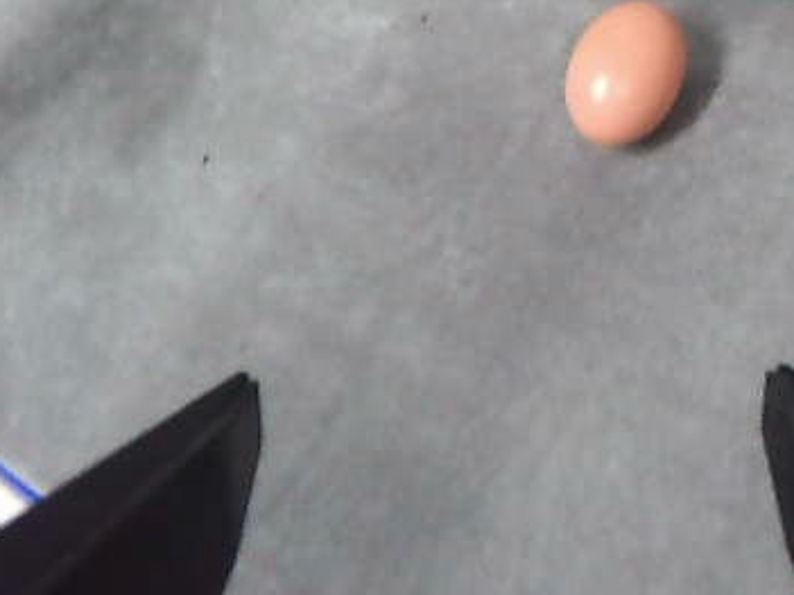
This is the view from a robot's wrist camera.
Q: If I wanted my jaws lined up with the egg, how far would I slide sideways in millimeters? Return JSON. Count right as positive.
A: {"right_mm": 44}
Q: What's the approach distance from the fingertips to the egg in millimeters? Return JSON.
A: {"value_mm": 261}
